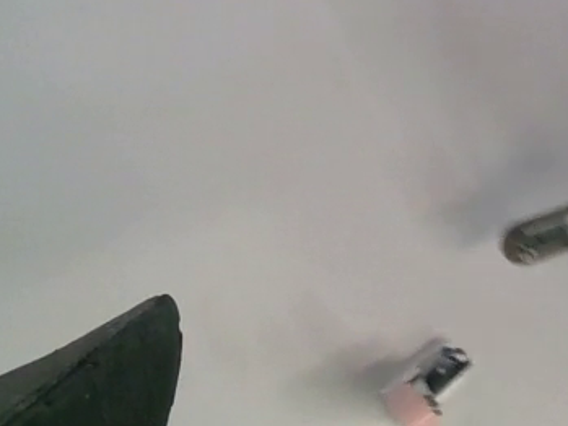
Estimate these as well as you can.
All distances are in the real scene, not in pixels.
[request] Please determine how far apart point (362, 347) and point (342, 230) are.
[reply] approximately 7.4 cm
[request] Next, the distance between point (414, 374) and point (355, 195).
[reply] approximately 12.0 cm
[request] What distance is point (552, 244) from the camera at?
[reply] approximately 40.2 cm
[request] How distant is point (552, 244) from point (223, 395)?
[reply] approximately 20.8 cm
[request] From the camera, how far is point (355, 195)?
[reply] approximately 45.2 cm
[request] Range to point (362, 347)?
[reply] approximately 41.3 cm
